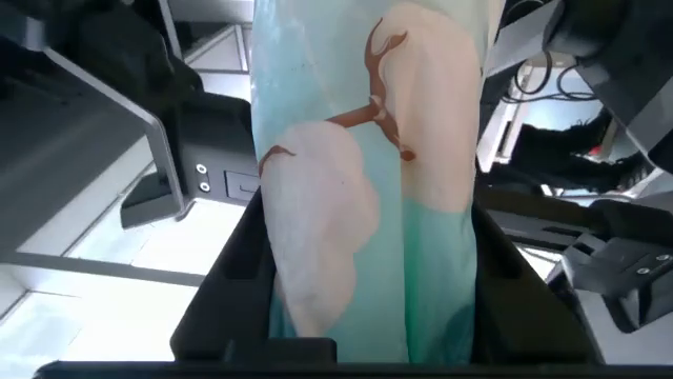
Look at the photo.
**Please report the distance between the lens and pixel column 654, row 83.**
It's 41 centimeters away.

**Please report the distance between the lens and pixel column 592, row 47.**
It's 49 centimeters away.

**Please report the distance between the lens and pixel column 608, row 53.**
It's 48 centimeters away.

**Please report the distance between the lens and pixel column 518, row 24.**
It's 48 centimeters away.

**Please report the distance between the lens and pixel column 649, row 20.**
It's 43 centimeters away.

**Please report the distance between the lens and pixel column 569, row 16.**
It's 46 centimeters away.

